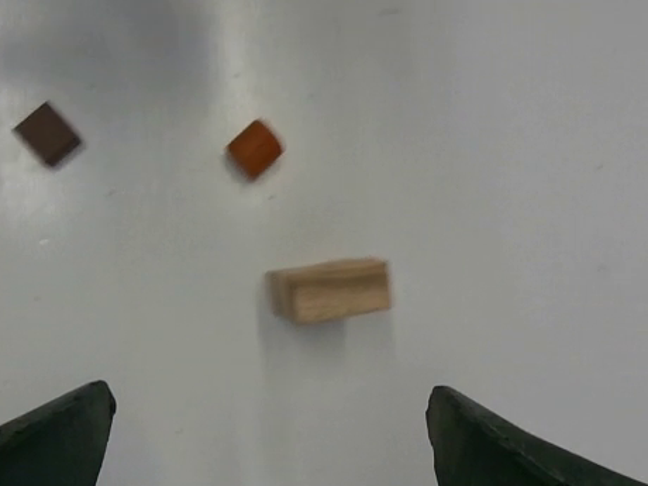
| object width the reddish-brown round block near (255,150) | 1.3 in |
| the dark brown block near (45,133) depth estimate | 14.2 in |
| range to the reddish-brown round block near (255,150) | 14.6 in |
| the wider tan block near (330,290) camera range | 12.8 in |
